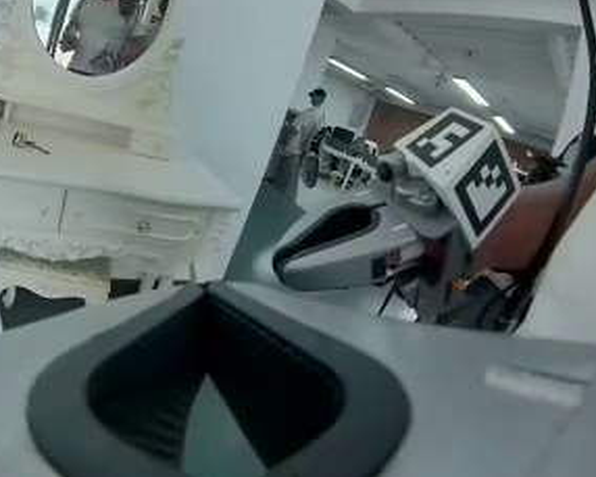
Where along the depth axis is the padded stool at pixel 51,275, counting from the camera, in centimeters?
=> 82 centimeters
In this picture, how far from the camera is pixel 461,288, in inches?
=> 11 inches
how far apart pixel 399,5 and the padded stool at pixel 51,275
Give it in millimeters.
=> 3978 millimeters
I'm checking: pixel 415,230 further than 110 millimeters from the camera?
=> yes
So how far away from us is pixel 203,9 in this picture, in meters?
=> 0.98 meters
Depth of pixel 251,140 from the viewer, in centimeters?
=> 152 centimeters
